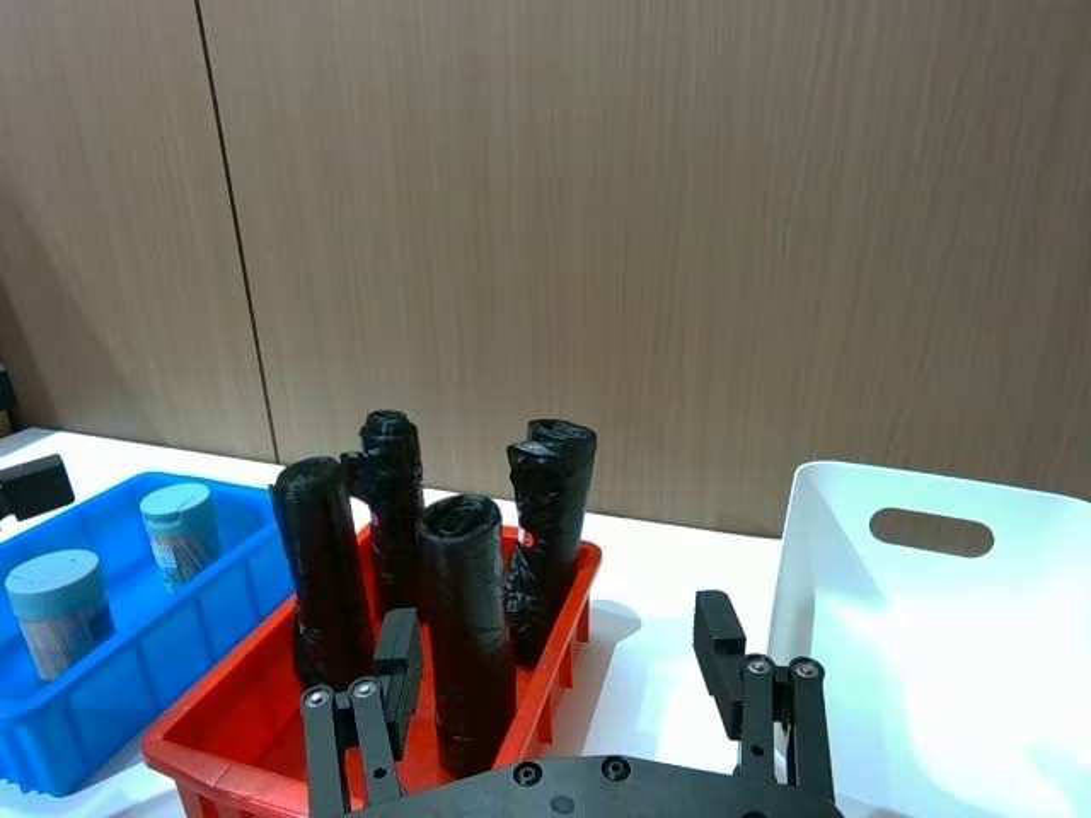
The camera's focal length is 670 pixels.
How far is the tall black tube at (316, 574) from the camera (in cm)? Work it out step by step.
True size: about 3.7 cm
Edges: (293, 578), (361, 569)
Apparent size = sqrt((361 - 293)^2 + (578 - 569)^2) = 69 px
Distance = focal length * true size / apparent size = 670 * 3.7 / 69 = 35.9 cm
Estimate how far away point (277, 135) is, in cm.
62.4
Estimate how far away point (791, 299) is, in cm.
52.8
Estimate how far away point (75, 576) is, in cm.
42.4
